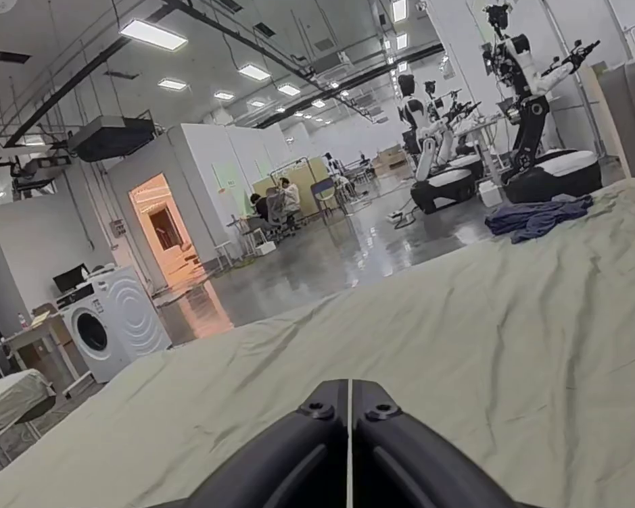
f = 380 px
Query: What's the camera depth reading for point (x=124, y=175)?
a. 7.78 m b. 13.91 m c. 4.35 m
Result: a.
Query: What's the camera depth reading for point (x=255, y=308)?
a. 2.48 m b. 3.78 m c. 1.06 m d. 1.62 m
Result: b.
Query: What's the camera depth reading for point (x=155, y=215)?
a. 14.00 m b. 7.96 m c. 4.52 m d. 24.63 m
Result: b.
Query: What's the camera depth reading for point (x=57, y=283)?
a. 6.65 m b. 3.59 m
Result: a.
